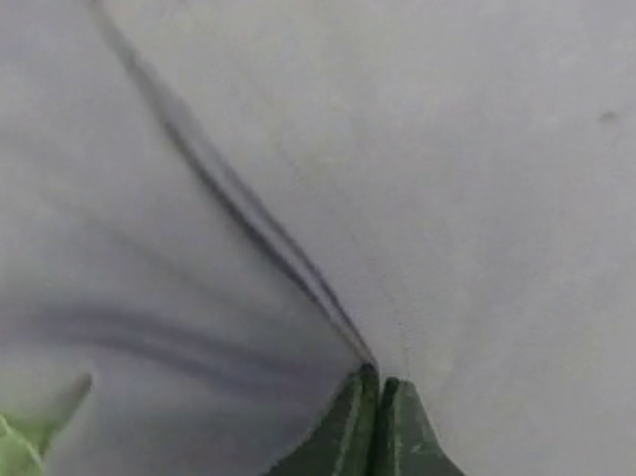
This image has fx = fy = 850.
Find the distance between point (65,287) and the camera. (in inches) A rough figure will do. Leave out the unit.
7

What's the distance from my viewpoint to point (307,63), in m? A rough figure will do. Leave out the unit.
0.21

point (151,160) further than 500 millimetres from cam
no

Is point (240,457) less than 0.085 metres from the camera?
no

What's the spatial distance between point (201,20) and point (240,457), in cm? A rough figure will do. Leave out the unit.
10

